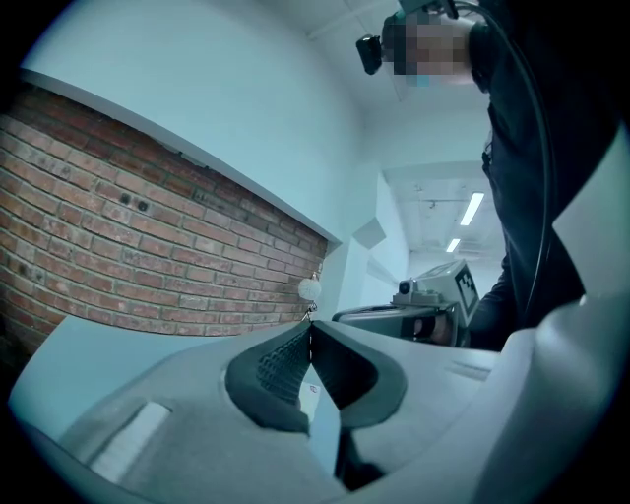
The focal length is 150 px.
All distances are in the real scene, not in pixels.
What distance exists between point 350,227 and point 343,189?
0.30 m

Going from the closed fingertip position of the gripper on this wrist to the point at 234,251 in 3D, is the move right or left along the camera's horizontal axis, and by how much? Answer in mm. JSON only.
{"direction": "left", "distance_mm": 361}

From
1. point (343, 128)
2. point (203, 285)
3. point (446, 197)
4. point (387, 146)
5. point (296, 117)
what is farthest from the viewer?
point (446, 197)

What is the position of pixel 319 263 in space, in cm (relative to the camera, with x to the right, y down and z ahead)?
(5.5, 9.3, 112.9)

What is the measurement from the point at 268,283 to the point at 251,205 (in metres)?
0.42

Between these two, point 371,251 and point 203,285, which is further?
point 371,251

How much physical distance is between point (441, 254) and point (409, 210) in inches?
124.97

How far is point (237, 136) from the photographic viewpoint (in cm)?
45.1

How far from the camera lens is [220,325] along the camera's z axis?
583 millimetres

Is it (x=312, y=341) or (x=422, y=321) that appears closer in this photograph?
(x=312, y=341)

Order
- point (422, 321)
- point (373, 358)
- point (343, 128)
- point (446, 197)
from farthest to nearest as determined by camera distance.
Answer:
point (446, 197)
point (343, 128)
point (422, 321)
point (373, 358)

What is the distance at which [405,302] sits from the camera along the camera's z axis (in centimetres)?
16.7

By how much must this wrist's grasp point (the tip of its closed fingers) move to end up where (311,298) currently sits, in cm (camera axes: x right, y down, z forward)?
(-1.2, 22.3, 72.7)

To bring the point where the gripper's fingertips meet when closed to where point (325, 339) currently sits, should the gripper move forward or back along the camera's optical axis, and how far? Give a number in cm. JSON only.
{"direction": "back", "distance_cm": 2.2}

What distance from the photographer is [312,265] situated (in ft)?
3.50

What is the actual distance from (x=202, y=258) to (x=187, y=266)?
67 mm

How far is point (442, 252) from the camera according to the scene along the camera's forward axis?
4562 mm

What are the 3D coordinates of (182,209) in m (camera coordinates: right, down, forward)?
(-0.493, -0.160, 0.449)

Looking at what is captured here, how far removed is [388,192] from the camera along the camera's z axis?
127.9 centimetres

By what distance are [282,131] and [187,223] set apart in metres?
0.60

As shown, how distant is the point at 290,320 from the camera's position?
93.0 cm

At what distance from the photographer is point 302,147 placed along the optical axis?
71.5 cm

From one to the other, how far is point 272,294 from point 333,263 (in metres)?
0.51

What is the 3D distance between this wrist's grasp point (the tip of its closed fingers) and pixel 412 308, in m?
0.11

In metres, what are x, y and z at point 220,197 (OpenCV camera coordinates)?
(-0.395, -0.231, 0.558)

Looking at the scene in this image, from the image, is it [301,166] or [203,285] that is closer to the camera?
[203,285]

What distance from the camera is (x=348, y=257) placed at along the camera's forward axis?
1.07 meters
